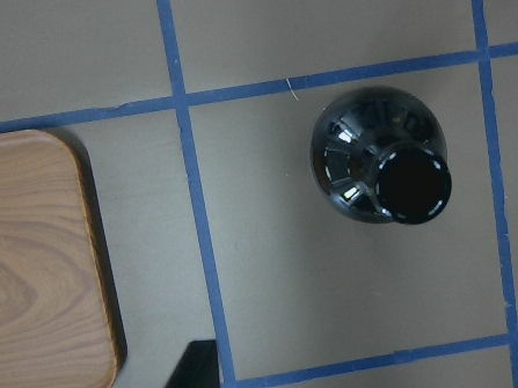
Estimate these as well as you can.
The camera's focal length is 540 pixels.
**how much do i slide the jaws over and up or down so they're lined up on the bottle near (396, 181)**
Approximately 0.8 centimetres to the right and 4.6 centimetres up.

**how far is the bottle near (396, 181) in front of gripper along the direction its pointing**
3.4 centimetres.

